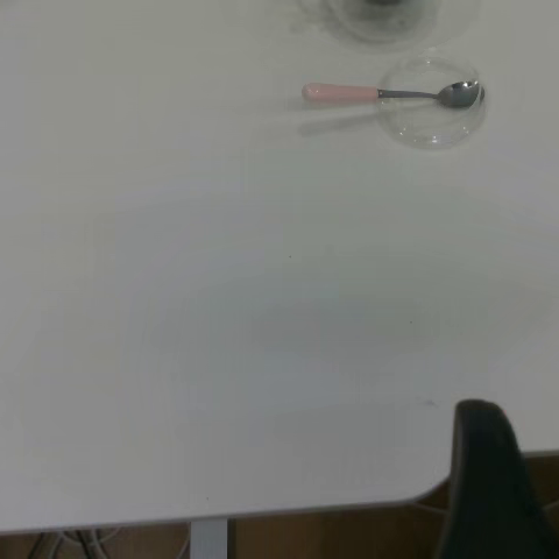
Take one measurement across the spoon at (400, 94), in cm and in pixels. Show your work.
Actual size ≈ 14.3 cm
Edges: (303, 96), (483, 94)
Size in pixels = √((483 − 303)² + (96 − 94)²) = 180 px
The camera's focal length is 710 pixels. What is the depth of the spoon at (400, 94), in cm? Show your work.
Depth = focal length × actual size / size in pixels = 710 × 14.3 / 180 = 56.4 cm
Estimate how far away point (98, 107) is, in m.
0.577
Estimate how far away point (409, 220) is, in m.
0.528
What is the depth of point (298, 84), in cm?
58.3
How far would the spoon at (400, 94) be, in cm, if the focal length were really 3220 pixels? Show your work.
Depth = focal length × actual size / size in pixels = 3220 × 14.3 / 180 = 255.8 cm
